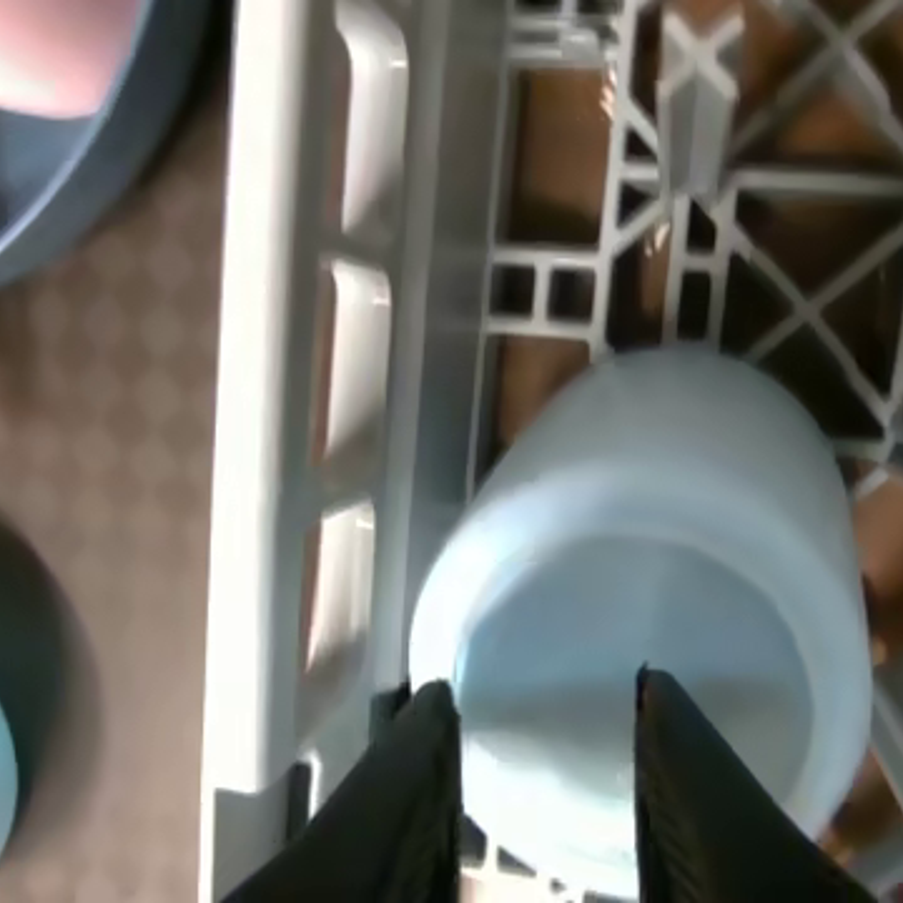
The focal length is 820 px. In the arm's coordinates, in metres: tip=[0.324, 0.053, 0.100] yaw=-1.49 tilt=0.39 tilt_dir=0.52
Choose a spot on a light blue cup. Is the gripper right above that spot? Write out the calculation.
Light blue cup: at (640, 578)
Spot straight below the gripper: (531, 736)
Error right in the picture ≈ 0.013 m
Error up in the picture ≈ 0.020 m
Picture right, in the arm's axes = (cos(yaw), sin(yaw)) = (cos(-1.49), sin(-1.49)) = (0.081, -0.997)
Picture up, in the arm's axes = (-sin(yaw), cos(yaw)) = (0.997, 0.081)
Move = error right × picture right + error up × picture up = 0.013 × (0.081, -0.997) + 0.020 × (0.997, 0.081) = (0.021, -0.011) m
Goal = tip + move = (0.324, 0.053) + (0.021, -0.011) = (0.345, 0.042) m
Distance to move = √(0.021² + (-0.011)²) = 0.024 m
Lined up (within 0.02 m)? 0.024 ≥ 0.02, so no
